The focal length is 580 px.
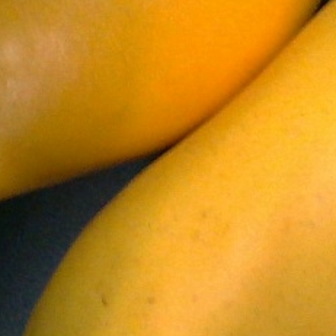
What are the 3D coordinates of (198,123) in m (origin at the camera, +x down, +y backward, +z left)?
(-0.007, -0.095, -0.005)

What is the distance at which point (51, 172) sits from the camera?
0.097 meters

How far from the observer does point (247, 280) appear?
0.232ft

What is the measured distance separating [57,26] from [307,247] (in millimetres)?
46

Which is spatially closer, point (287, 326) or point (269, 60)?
point (287, 326)

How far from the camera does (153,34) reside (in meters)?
0.085

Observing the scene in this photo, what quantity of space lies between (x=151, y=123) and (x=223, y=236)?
0.026 metres

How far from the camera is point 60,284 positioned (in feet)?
0.281

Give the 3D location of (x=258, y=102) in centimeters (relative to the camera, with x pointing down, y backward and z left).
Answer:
(-0.9, -8.2, -1.3)

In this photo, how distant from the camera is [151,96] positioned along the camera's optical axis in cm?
8.8

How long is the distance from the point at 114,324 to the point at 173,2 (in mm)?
45

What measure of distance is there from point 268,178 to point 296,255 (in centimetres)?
1.0

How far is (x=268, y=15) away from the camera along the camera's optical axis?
9.0 cm

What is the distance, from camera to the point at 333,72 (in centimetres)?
7.8

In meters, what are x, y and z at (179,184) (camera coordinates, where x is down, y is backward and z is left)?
(0.002, -0.079, -0.002)

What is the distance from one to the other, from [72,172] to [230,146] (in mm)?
32

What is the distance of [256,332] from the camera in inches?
2.73

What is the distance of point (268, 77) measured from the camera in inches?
3.37

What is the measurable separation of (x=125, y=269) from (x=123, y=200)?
1.2 cm

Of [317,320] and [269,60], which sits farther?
[269,60]
